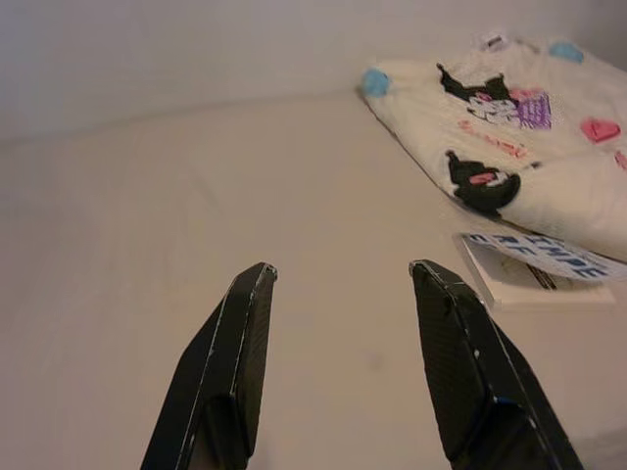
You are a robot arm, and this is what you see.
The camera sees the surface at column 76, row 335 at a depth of 0.534m.
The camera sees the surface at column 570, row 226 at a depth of 0.619m.
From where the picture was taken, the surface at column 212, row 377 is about 0.069m away.
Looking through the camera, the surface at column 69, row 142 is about 0.859m away.
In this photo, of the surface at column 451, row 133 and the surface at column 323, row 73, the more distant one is the surface at column 323, row 73.
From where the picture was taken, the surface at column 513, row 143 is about 0.780m away.
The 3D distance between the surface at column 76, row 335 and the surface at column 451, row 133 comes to 0.719m.
